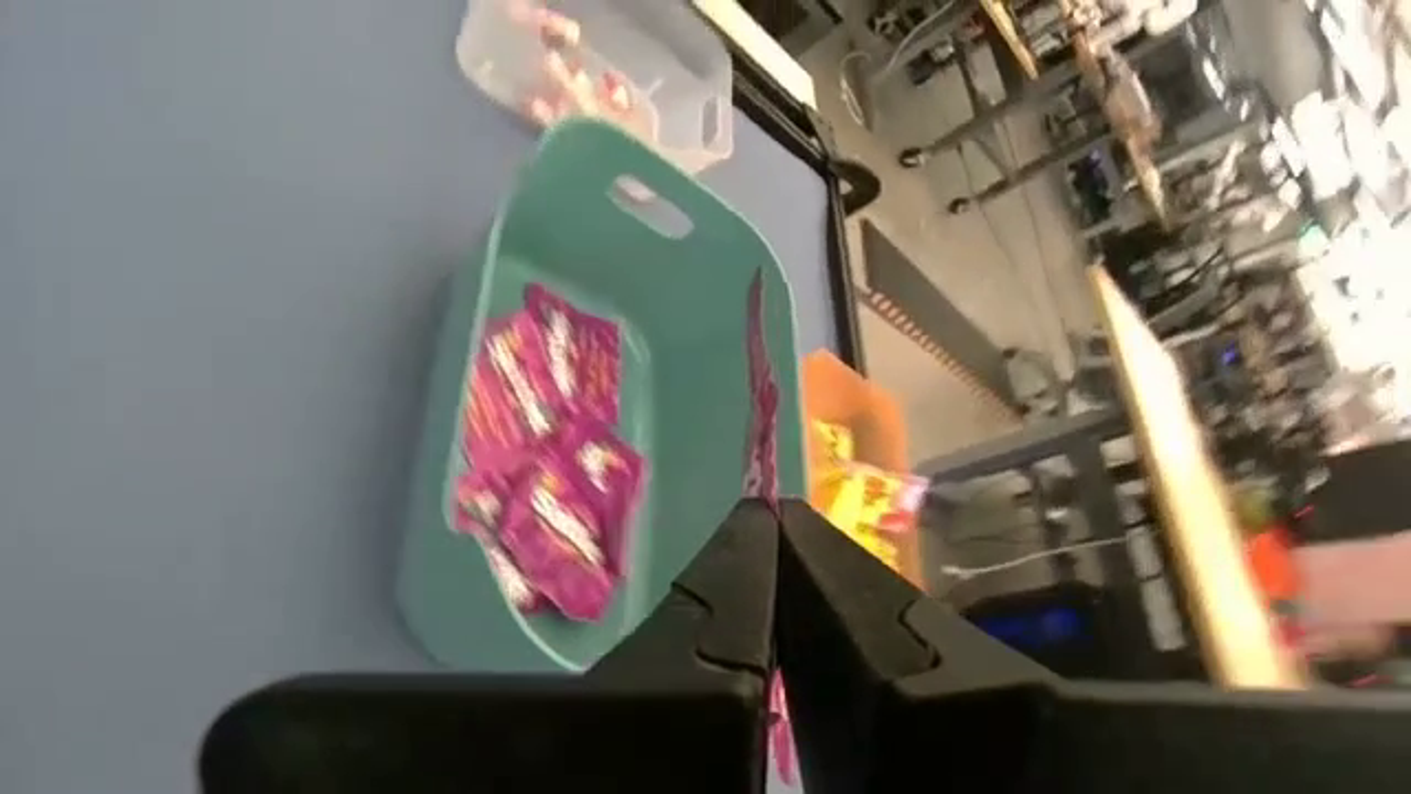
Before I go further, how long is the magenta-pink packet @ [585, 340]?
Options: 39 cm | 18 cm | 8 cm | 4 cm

8 cm

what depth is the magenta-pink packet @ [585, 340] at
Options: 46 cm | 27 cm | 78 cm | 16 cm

46 cm

